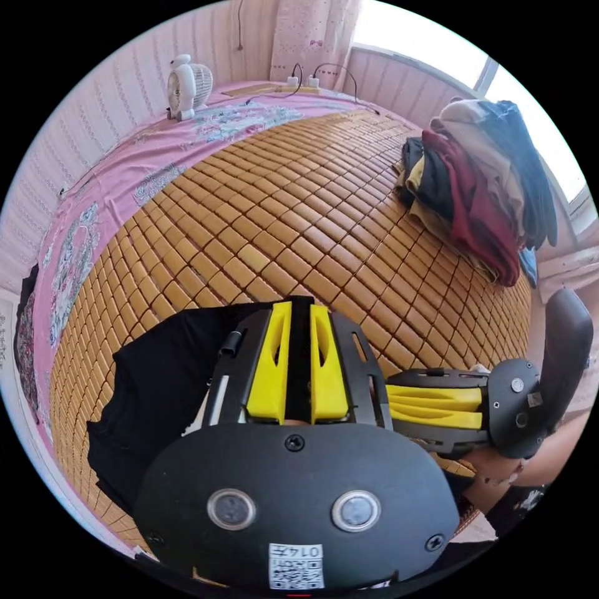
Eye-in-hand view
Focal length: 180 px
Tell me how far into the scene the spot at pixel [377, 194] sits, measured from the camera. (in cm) 27.0 cm
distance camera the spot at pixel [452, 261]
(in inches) 9.8 in
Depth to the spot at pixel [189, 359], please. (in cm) 17.5 cm
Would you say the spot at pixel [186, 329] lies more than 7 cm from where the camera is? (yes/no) yes
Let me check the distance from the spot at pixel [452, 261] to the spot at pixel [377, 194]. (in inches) 7.4 in
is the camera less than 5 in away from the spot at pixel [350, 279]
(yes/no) no
